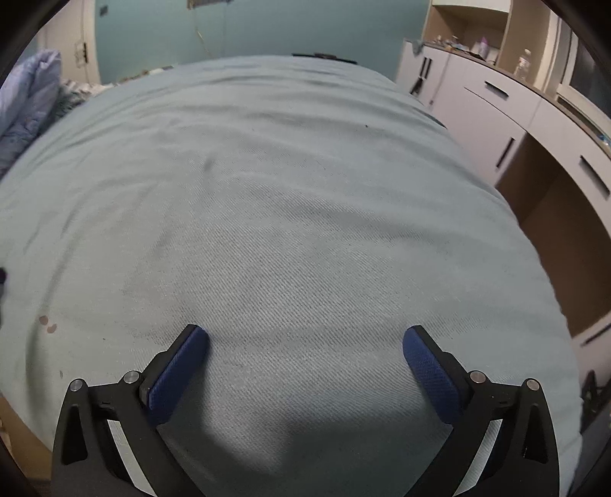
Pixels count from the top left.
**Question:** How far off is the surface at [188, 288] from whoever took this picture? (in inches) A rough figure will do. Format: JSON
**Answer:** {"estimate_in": 4}

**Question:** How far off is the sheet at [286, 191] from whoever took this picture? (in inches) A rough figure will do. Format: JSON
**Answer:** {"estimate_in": 6}

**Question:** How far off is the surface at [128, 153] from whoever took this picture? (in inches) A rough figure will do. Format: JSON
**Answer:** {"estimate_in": 7}

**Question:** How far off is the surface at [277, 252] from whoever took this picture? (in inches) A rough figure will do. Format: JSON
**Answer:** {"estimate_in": 5}

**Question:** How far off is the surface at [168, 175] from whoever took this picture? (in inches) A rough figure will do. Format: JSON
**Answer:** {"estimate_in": 6}

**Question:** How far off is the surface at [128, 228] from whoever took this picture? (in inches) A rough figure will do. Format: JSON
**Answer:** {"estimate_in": 5}

